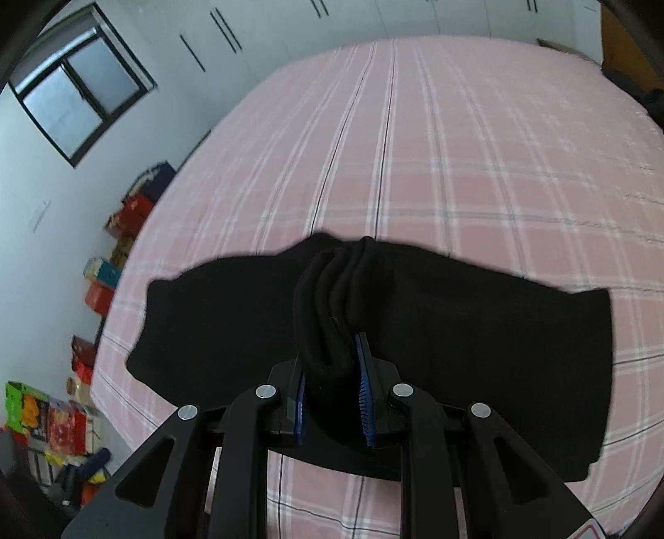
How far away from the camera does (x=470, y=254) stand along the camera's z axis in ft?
0.721

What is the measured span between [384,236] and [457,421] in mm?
216

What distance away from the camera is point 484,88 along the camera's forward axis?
0.344 meters

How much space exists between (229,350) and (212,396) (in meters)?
0.056

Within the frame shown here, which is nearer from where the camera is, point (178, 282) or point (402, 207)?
point (402, 207)

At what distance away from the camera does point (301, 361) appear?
99 mm

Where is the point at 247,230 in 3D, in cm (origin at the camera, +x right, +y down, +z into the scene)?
(-12.1, -7.0, 34.6)

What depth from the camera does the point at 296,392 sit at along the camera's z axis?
8.2 centimetres

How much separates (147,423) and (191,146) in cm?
274.3

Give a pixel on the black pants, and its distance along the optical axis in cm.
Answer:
(477, 353), 17.1 cm

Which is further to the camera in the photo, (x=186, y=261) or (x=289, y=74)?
(x=289, y=74)

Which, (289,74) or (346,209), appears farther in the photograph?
(289,74)

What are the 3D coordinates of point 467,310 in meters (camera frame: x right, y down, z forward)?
(0.110, 0.025, 0.188)

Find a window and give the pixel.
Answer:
(79,95)

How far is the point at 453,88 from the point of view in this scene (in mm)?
367

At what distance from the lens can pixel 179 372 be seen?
25.6cm

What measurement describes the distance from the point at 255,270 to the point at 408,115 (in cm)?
35.2

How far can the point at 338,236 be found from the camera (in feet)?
0.927

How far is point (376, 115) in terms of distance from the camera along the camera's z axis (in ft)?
1.264
